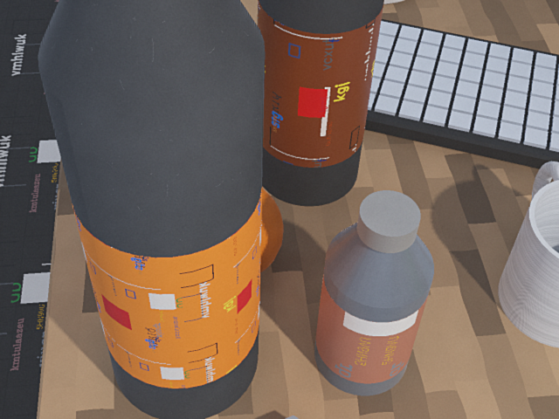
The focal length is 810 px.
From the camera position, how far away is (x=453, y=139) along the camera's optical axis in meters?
0.607

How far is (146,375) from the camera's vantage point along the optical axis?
42.8 cm

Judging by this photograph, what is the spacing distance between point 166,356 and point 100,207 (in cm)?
11.0

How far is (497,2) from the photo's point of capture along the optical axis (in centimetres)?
74.6

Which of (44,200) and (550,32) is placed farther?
(44,200)

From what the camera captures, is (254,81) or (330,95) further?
(330,95)

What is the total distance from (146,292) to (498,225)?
0.969ft

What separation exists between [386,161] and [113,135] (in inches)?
13.52

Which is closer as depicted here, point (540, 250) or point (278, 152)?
point (540, 250)

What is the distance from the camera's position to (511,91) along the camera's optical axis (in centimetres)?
64.1

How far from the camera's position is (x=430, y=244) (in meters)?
0.555

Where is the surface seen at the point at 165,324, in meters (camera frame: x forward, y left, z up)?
(0.385, 0.054, -0.055)

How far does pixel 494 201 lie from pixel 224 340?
261mm

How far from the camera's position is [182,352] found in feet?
1.330

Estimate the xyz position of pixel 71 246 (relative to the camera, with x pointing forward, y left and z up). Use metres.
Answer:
(0.544, 0.140, -0.025)

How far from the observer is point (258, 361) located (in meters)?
0.491

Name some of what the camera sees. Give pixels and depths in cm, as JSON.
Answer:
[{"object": "bottle", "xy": [373, 296], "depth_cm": 40.6}]

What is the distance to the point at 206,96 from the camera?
0.954 feet
